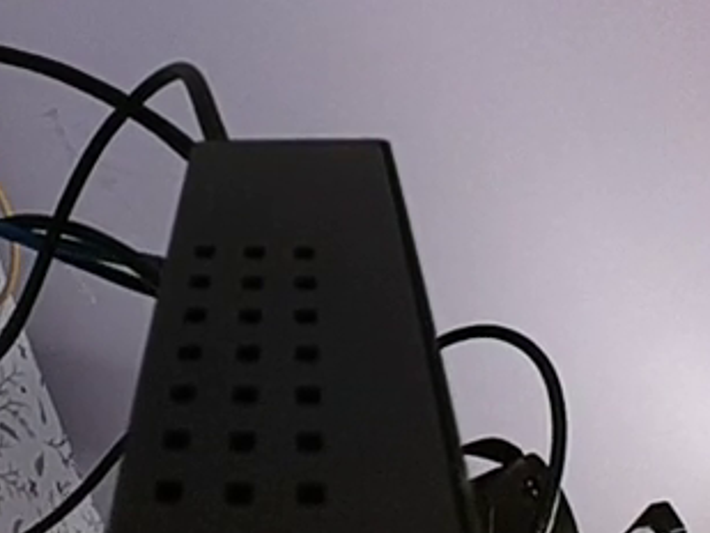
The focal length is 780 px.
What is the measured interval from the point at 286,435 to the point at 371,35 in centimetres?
70.9

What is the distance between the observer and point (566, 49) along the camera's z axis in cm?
76.1

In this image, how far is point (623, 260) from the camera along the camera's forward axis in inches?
30.63

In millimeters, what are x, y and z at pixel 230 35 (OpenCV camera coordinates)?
(-117, -218, 711)

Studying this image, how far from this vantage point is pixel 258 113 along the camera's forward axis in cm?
71.9

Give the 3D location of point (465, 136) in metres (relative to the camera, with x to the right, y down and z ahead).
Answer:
(0.108, -0.125, 0.749)

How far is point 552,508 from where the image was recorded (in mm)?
300

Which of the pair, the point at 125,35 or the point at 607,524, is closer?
the point at 125,35

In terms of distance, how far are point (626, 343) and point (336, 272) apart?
0.760 meters

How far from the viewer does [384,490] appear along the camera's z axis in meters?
0.058

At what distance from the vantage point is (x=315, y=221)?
87 millimetres

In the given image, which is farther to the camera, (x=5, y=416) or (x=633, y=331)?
(x=633, y=331)

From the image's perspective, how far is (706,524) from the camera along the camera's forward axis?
80.0cm

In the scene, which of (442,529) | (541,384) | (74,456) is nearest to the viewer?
(442,529)

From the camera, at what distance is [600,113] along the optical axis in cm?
76.9

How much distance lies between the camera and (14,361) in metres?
0.591

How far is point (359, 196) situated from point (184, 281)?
2.4 centimetres

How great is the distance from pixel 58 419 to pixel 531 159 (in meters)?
0.508

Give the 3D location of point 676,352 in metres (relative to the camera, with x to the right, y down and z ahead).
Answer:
(0.342, 0.099, 0.789)

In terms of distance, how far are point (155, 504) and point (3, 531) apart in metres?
0.479

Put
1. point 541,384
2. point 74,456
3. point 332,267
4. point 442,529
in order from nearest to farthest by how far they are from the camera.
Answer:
point 442,529 → point 332,267 → point 74,456 → point 541,384

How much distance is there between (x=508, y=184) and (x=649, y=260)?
17.5 cm

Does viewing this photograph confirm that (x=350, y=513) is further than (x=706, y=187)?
No
